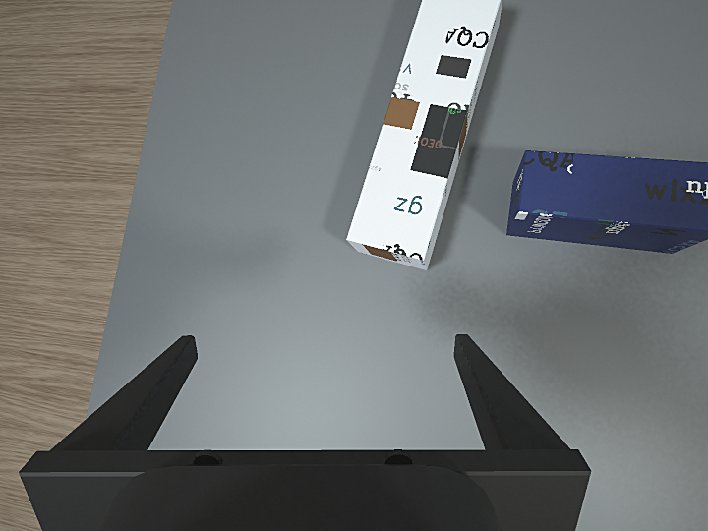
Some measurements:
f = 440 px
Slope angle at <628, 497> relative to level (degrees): 0°
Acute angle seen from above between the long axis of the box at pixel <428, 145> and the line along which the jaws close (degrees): 72°
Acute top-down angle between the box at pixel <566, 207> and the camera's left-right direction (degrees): 10°
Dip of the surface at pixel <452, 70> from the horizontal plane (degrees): 0°
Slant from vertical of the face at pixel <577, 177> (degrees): 90°
